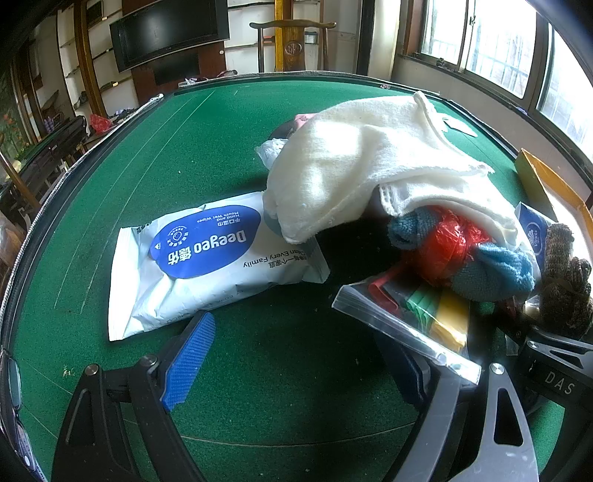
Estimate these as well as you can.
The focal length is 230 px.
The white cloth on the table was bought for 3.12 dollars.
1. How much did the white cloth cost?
The white cloth cost 3.12 dollars.
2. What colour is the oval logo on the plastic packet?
The oval logo on the packet is blue.
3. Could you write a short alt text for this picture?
Black gripper jaws reach over a table holding a plastic packet, a white cloth and a pile of assorted items.
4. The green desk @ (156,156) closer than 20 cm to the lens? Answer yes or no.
No.
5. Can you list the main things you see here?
A wipes-style packet, white cloth, blue and red bundle, clear plastic bag, open box, chair, television, windows and black gripper jaws.
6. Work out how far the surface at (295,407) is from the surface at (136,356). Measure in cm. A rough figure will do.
10
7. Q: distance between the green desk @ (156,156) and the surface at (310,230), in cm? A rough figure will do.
26
